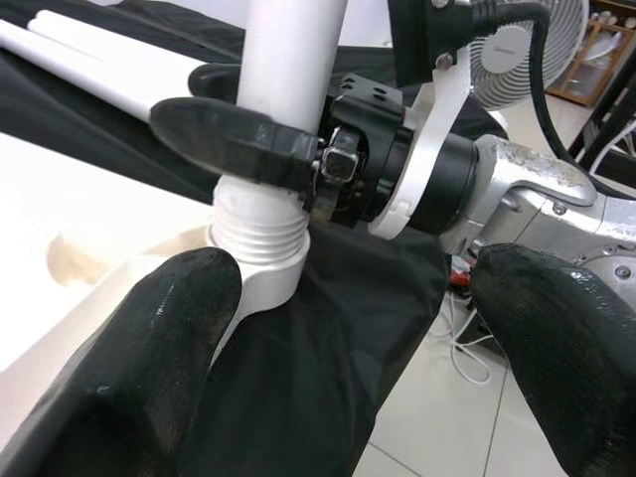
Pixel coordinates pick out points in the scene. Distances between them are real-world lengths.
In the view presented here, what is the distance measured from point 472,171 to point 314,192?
0.069 m

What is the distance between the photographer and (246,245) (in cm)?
20.0

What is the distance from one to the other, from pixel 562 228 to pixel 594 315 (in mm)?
119

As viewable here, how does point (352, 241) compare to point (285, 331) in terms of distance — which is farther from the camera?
point (352, 241)

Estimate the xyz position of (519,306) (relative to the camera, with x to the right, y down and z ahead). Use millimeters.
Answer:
(39, 14, 81)

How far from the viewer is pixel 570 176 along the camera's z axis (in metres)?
0.171

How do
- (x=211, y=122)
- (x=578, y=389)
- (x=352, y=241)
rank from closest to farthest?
(x=578, y=389), (x=211, y=122), (x=352, y=241)

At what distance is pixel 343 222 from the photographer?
0.186 m

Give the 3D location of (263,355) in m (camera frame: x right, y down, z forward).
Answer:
(-0.031, 0.060, 0.208)

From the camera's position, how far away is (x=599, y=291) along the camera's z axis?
67 millimetres

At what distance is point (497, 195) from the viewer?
166 mm

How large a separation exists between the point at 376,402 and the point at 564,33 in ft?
2.265

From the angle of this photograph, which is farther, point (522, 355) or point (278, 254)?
point (278, 254)

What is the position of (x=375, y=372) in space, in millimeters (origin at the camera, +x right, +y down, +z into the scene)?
(27, 71, 215)

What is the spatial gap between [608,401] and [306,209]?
13.0 centimetres

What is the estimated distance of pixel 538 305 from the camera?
7.6cm

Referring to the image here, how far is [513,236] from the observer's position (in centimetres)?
17.8

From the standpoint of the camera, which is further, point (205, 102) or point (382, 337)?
point (382, 337)

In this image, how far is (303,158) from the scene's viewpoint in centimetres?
14.9

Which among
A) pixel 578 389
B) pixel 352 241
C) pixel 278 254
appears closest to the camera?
pixel 578 389

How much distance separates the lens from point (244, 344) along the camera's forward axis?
21.1 centimetres

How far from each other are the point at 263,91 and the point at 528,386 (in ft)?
0.419

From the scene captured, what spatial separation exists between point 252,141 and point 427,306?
17.2cm
